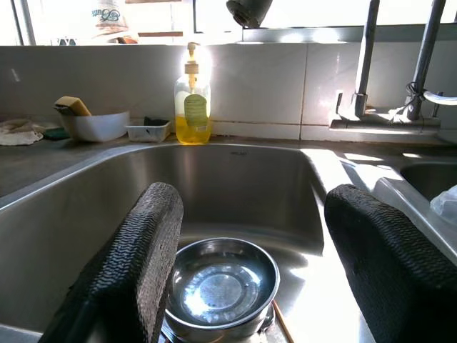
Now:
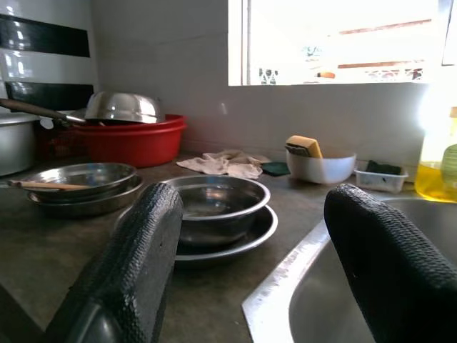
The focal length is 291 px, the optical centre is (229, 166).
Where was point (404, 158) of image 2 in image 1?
[170, 113]
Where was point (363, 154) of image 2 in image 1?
[140, 112]
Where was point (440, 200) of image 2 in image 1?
[192, 143]
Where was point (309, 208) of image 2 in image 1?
[63, 161]
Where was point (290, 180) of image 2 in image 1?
[69, 142]
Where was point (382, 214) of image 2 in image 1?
on the gripper
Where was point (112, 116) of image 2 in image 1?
out of view
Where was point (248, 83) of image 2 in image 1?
[32, 45]
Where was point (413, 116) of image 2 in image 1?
[171, 75]
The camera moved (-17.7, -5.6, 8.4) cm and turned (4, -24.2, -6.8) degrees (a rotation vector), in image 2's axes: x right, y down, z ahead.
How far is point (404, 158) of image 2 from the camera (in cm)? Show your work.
In image 1: (170, 113)
Lens distortion: small
With the camera's turn undone = (170, 113) rotated by (-4, 24.2, 6.8) degrees = (300, 134)
Parallax in x = 300 - 404 = -104 px
Pixels from centre = 300 - 229 = 71 px
Depth = (focal length * move right - pixels from centre * move ahead) / parallax = (291 * (-17.7) - 71 * 8.4) / (-104) = (-5150.7 - 596.4) / (-104) = -5747.1 / (-104) = 55.3 cm
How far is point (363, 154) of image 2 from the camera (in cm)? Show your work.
In image 1: (140, 112)
Lens distortion: small
With the camera's turn undone = (140, 112) rotated by (-4, 24.2, 6.8) degrees = (271, 132)
Parallax in x = 271 - 363 = -92 px
Pixels from centre = 271 - 229 = 42 px
Depth = (focal length * move right - pixels from centre * move ahead) / parallax = (291 * (-17.7) - 42 * 8.4) / (-92) = (-5150.7 - 352.8) / (-92) = -5503.5 / (-92) = 59.8 cm
